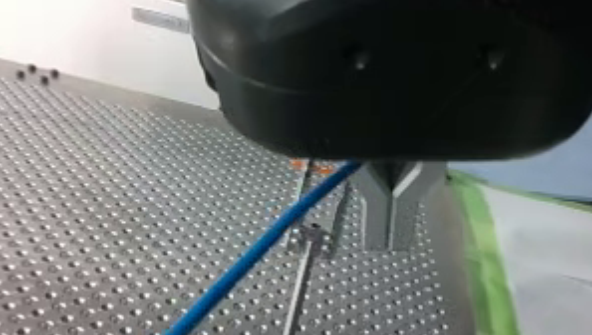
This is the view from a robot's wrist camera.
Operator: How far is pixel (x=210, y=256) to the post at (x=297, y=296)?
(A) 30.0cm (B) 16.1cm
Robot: B
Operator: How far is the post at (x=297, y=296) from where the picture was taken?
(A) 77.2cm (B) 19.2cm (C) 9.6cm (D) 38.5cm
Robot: D
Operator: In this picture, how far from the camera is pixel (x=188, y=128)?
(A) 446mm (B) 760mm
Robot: B
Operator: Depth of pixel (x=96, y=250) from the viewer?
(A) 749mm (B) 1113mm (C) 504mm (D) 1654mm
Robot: C
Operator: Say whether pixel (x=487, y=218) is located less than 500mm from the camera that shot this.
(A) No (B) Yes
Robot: A
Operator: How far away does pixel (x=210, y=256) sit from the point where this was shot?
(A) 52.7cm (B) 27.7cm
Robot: A
